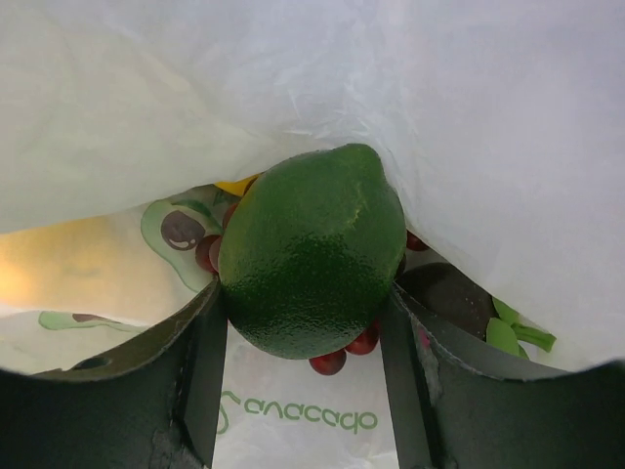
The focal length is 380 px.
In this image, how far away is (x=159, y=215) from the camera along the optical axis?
0.13 m

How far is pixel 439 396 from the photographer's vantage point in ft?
0.25

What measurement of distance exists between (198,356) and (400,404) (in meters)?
0.06

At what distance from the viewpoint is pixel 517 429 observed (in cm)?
5.3

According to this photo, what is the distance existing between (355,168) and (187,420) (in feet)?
0.23

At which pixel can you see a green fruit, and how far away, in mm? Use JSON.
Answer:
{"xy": [312, 264], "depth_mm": 86}

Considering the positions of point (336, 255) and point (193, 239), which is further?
point (193, 239)

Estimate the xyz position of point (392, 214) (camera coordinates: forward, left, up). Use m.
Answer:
(0.093, -0.020, 0.005)

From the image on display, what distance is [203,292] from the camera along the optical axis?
12.6 cm

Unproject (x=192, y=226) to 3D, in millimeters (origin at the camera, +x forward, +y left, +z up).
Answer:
(128, 39, 3)

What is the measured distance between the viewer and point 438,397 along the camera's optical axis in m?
0.08

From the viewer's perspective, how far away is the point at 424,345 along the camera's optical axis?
8.8 cm

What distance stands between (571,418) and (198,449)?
3.37 inches

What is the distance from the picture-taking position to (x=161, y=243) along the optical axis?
0.13m

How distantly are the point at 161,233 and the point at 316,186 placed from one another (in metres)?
0.06

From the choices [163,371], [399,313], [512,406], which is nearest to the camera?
[512,406]

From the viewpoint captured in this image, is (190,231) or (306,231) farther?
(190,231)

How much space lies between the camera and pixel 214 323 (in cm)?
11.0

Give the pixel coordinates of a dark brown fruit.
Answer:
[451,293]
